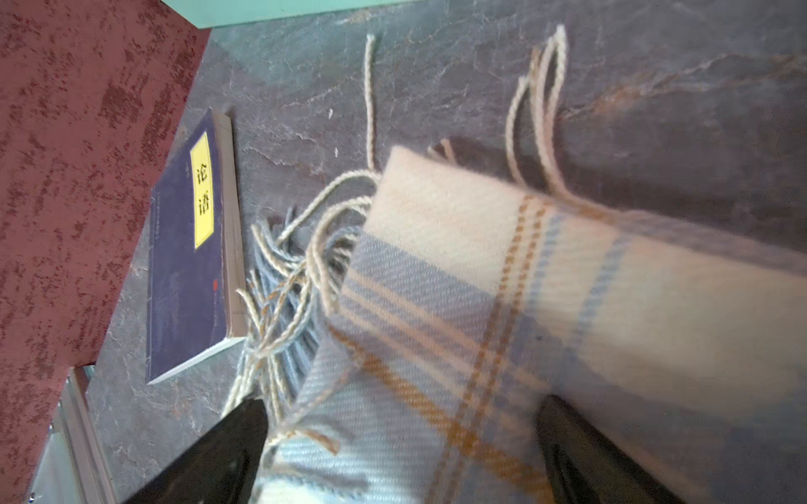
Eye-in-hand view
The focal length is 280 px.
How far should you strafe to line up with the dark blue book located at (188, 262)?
I'd say 0.172 meters to the left.
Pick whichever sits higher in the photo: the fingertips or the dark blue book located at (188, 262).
In the photo, the dark blue book located at (188, 262) appears higher than the fingertips.
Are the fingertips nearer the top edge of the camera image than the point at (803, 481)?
Yes.
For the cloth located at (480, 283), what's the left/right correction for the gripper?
Just about 0.028 meters to the right.
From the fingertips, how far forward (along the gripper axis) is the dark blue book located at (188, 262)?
0.138 meters.
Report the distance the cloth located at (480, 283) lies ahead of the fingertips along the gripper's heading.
0.021 meters more.
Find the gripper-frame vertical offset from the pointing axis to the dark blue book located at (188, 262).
Shift 0.024 meters down.
